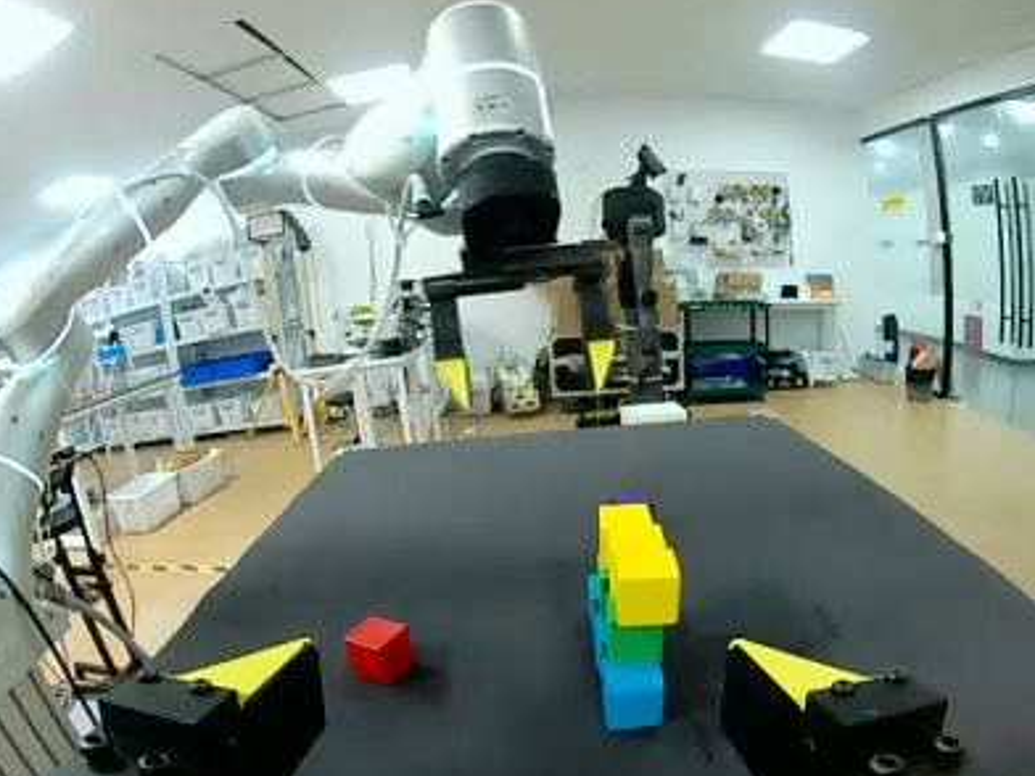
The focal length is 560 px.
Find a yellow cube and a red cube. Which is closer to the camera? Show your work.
Yellow cube: at (645, 584), depth ~ 26.1 cm
Red cube: at (381, 645), depth ~ 31.8 cm
Depths: 26.1 < 31.8
Answer: yellow cube
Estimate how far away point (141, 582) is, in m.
1.949
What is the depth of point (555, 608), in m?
0.397
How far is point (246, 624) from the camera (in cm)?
38.7
